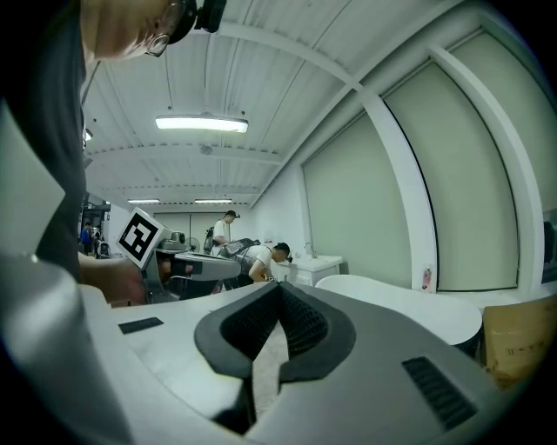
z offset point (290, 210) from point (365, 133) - 1.45 m
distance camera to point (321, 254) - 2.12 m
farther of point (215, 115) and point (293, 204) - Point (293, 204)
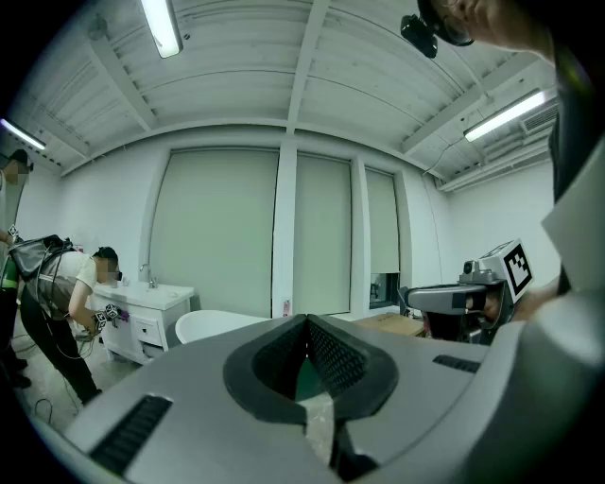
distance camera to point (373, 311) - 1.74 m
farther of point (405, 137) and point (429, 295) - Point (405, 137)
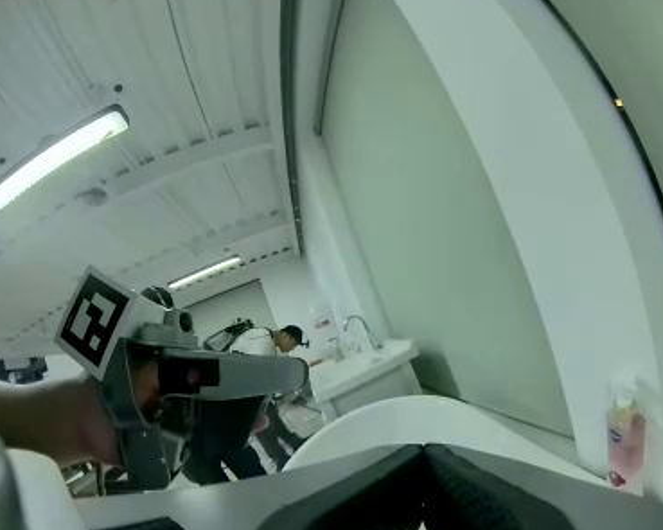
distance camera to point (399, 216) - 1.26 m
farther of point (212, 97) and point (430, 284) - Point (212, 97)
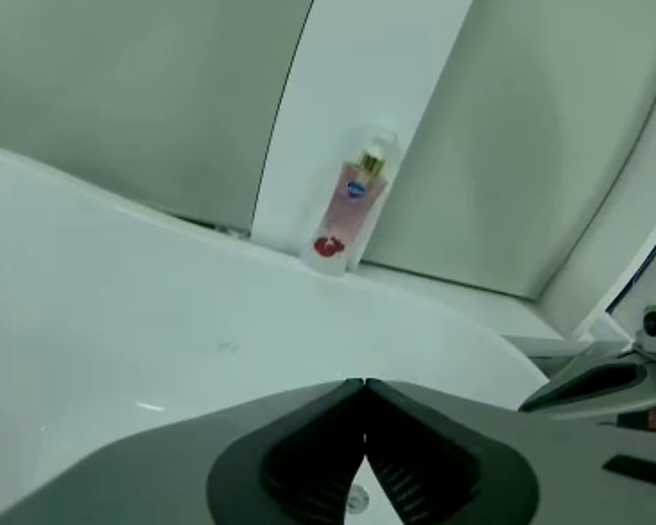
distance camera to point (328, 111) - 0.34 m
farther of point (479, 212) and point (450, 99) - Point (479, 212)
